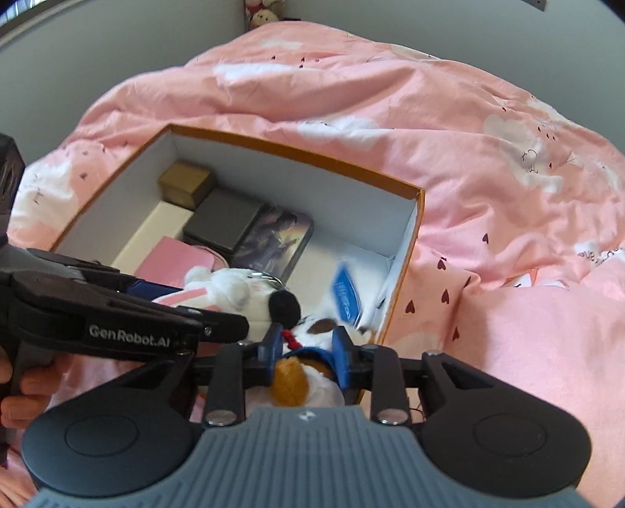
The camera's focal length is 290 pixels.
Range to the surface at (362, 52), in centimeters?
62cm
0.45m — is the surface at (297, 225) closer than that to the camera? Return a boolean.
true
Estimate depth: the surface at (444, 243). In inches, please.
13in
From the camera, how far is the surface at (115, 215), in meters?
0.28m
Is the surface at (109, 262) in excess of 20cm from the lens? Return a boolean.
true
